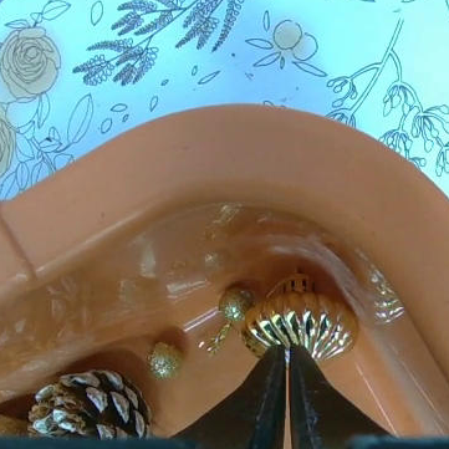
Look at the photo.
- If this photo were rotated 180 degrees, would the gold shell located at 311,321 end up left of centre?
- Yes
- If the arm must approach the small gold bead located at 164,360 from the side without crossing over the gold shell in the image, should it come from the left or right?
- Left
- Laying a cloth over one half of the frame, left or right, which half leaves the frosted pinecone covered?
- Left
